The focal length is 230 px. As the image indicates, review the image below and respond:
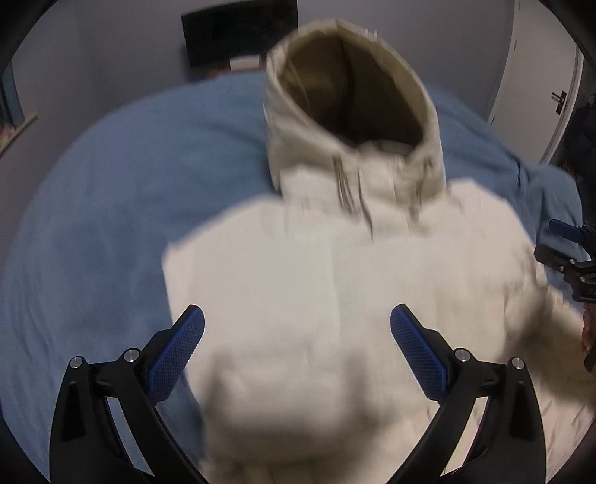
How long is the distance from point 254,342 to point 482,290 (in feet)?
0.942

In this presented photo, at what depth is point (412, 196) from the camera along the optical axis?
0.284 meters

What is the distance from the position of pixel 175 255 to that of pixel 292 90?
11.20 inches

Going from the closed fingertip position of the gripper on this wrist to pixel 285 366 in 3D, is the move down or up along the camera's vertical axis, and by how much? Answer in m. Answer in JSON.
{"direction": "down", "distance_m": 0.078}

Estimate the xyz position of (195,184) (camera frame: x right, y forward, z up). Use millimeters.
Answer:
(-176, 354, 103)

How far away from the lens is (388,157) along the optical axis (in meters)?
0.294

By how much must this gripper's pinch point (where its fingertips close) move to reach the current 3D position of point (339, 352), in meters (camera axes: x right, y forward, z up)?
(0.040, 0.074, -0.071)

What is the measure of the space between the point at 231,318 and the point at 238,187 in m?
0.215

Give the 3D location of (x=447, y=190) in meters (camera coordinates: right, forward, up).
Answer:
(0.247, 0.316, 0.090)

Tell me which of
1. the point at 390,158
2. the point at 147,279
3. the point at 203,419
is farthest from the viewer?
the point at 390,158

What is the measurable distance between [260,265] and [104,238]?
0.874ft

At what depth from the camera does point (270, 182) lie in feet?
1.160

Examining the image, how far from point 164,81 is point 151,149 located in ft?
4.085

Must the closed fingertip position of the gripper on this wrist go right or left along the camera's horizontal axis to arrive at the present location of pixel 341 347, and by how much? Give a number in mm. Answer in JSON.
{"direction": "right", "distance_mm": 42}

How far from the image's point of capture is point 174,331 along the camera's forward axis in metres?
0.082

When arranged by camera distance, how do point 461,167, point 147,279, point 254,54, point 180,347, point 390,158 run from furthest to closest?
point 254,54 → point 461,167 → point 390,158 → point 147,279 → point 180,347

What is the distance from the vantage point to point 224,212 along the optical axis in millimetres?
313

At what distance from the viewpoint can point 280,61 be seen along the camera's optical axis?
0.828 feet

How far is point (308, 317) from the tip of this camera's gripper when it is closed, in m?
0.101

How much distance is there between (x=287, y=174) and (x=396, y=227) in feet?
0.573

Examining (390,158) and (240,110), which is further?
(240,110)

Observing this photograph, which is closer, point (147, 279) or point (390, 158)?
point (147, 279)

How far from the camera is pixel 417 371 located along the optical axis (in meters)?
0.075

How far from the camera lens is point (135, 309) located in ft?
0.716

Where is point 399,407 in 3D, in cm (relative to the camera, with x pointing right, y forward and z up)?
(9.9, 16.7, -16.0)

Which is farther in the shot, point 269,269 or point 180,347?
point 269,269

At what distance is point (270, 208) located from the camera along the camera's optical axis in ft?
1.020
